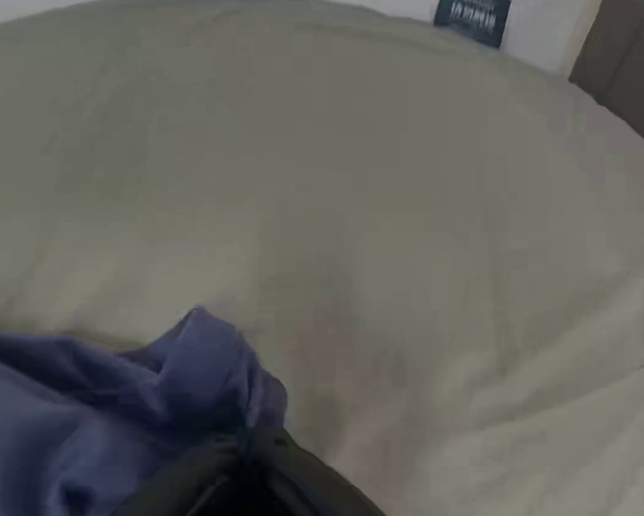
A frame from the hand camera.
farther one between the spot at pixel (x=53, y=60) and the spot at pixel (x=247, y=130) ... spot at pixel (x=53, y=60)
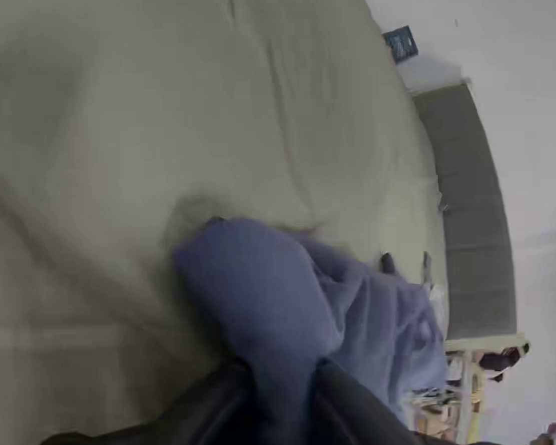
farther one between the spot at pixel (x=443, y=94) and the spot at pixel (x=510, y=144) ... spot at pixel (x=510, y=144)
